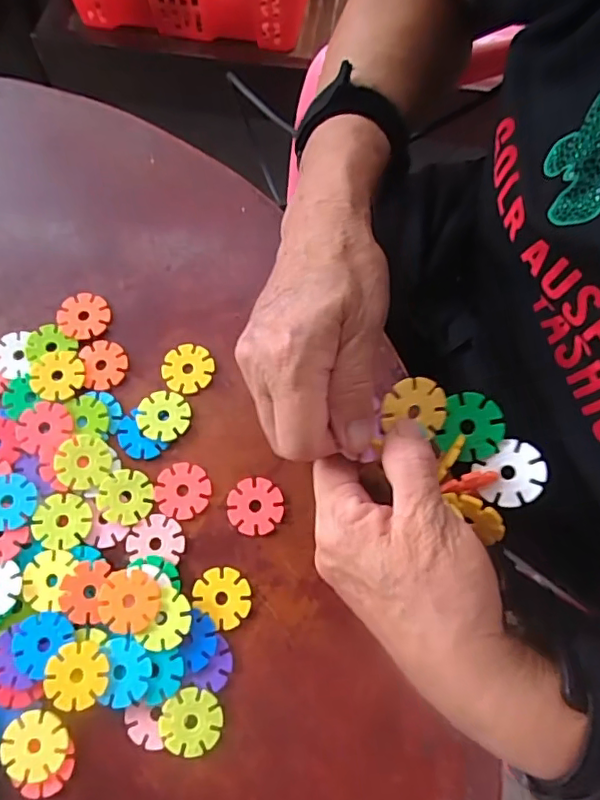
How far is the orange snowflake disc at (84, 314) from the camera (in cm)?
35.5
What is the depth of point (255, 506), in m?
0.316
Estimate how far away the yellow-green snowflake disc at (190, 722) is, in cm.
28.5
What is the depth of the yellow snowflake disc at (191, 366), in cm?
34.4
